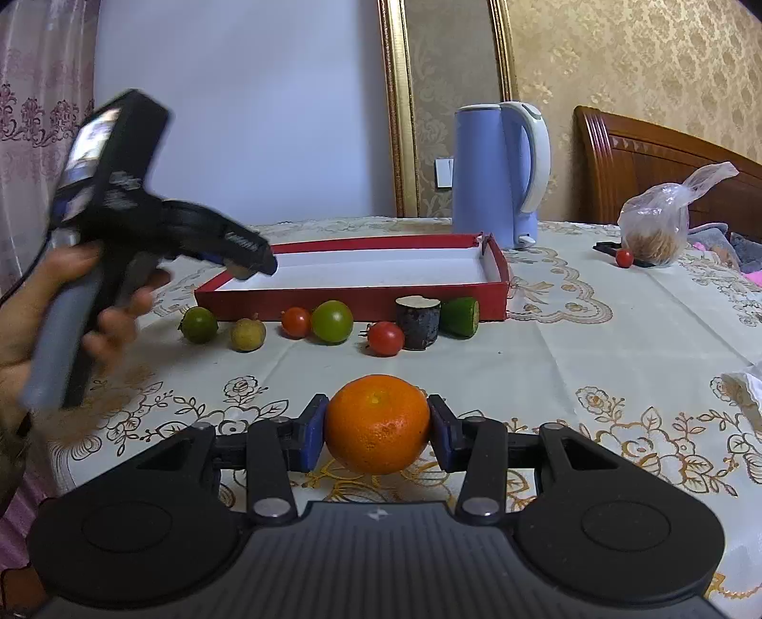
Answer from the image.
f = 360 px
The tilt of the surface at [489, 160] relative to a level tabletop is 84°.
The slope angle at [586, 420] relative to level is 0°.
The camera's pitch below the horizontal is 24°.
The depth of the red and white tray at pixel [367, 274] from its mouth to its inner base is 1.3 inches.
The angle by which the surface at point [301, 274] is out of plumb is 90°.
